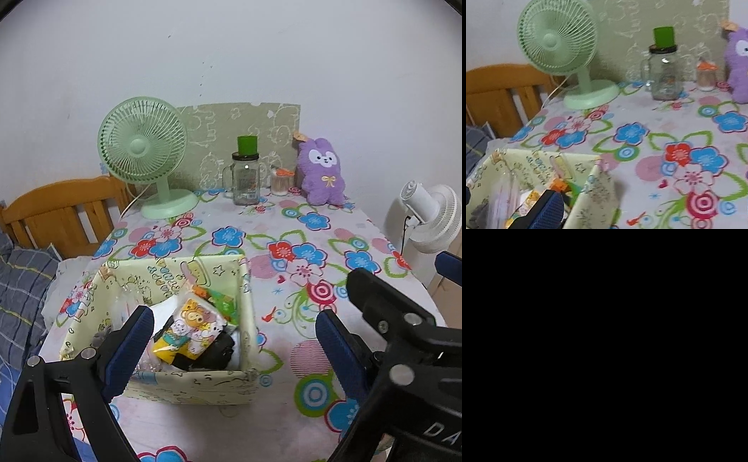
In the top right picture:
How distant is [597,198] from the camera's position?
258 mm

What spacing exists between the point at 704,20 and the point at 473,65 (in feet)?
3.345

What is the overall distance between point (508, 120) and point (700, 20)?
0.900 m

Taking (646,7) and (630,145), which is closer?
(630,145)

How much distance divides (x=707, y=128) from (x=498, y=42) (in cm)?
85.8

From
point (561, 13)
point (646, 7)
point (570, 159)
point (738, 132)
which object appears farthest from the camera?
point (646, 7)

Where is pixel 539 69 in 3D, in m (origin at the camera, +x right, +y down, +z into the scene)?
(-0.182, -0.120, 0.594)

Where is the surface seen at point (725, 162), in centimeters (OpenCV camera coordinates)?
(20.0, 8.1, 35.2)

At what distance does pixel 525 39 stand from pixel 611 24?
0.275m

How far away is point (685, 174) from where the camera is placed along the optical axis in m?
0.352

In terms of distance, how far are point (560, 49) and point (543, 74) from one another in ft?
1.022

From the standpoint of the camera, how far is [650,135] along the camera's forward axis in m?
0.467

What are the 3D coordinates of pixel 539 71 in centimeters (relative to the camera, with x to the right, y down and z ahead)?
(-25.3, -15.6, 81.8)

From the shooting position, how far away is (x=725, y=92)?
1.881 ft

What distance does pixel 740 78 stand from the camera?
496 mm

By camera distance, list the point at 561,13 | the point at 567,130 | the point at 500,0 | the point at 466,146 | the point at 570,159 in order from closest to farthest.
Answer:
the point at 570,159 → the point at 561,13 → the point at 567,130 → the point at 500,0 → the point at 466,146

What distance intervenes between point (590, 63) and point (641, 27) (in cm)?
21.6

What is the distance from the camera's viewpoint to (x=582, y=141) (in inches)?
19.93

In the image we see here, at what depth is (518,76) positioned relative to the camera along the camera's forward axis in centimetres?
87.0

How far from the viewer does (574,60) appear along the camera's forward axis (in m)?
0.556

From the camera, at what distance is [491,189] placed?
325 millimetres

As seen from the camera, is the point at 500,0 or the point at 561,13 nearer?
the point at 561,13

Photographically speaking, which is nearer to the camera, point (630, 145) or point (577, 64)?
point (630, 145)
